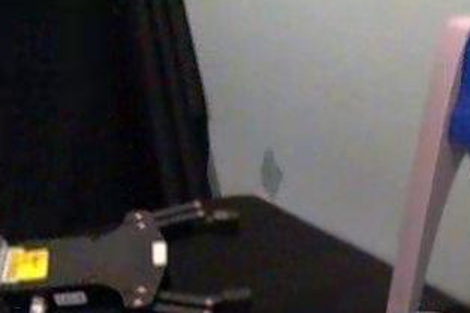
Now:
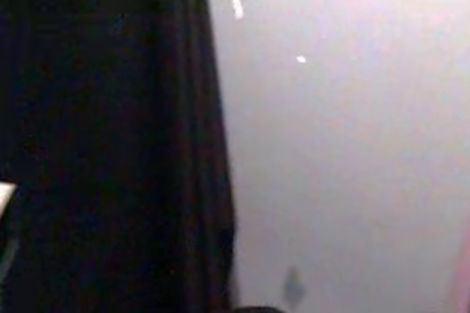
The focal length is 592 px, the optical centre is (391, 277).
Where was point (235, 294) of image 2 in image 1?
[214, 184]
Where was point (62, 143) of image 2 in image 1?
[4, 26]
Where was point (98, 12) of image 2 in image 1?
out of view
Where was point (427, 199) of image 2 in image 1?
[399, 59]
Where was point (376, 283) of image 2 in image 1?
[353, 159]
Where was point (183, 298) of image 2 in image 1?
[160, 192]
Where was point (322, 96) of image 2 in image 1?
out of view
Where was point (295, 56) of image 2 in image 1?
out of view
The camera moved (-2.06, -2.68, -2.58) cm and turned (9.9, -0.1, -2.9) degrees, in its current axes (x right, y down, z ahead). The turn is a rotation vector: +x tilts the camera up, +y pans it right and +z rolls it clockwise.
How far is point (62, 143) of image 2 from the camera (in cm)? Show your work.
In image 1: (4, 26)
Lens distortion: too large to triangulate
Estimated depth ≈ 88.3 cm
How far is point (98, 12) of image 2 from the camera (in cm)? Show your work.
In image 1: out of view, so can't triangulate
Estimated depth ≈ 87.8 cm
